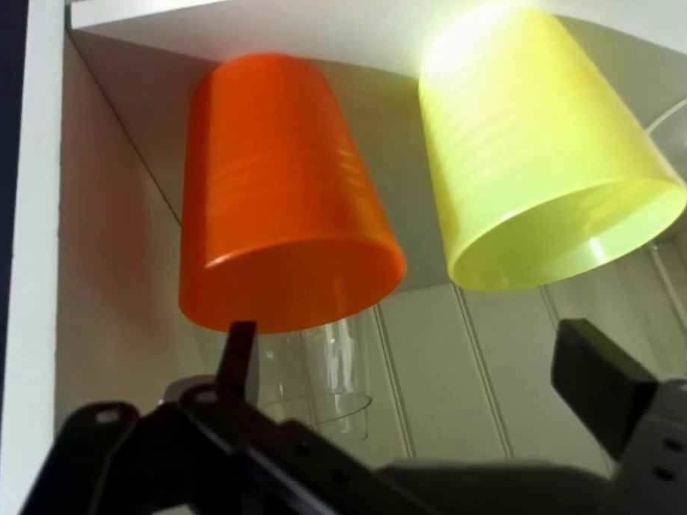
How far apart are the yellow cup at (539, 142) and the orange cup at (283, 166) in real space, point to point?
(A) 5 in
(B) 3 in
B
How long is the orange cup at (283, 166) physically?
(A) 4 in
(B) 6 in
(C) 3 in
A
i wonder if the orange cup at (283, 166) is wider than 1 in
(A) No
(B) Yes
B
